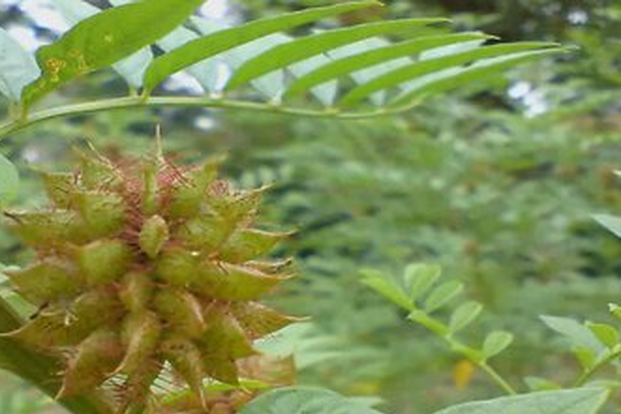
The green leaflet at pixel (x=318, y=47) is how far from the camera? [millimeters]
304
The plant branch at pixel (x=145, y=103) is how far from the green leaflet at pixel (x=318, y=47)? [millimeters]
31
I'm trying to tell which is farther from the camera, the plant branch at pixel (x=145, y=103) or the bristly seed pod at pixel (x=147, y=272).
plant branch
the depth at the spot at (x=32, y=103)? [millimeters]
296
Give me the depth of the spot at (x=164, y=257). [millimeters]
273
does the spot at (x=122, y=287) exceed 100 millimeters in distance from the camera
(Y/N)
Y
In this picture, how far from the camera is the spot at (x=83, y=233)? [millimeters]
276
